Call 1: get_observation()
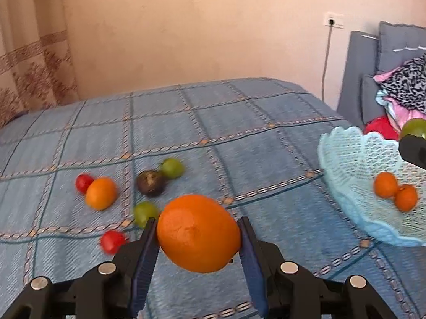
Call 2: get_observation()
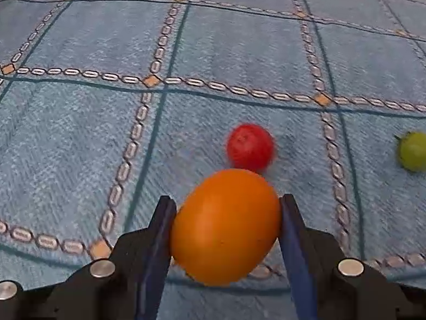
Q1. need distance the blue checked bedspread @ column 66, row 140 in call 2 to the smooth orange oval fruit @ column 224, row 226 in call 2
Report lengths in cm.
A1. 13.5 centimetres

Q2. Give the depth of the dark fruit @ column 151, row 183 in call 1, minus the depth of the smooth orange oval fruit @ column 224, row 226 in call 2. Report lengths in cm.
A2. 18.2 centimetres

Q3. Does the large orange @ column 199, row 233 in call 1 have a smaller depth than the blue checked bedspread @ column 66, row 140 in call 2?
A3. Yes

